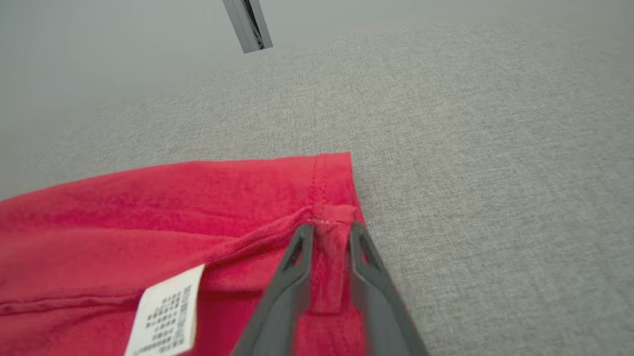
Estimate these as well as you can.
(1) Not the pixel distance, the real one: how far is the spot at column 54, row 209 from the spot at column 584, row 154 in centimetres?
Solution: 28.3 cm.
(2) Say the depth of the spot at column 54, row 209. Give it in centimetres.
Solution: 14.4 cm.
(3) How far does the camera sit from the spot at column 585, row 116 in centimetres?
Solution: 15.4 cm.
